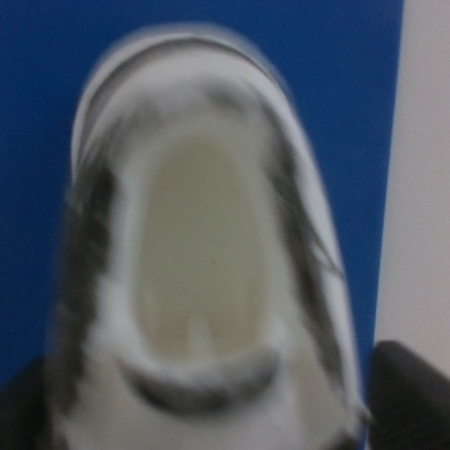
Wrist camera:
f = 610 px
To line the tool tip up with the shoe at x=204, y=381, do you move up or down in the image? Tell me briefly. I'd say up.
Relative to my fingertips, how far to the side is the shoe at x=204, y=381? Tell me briefly. It's 0.2 in left.
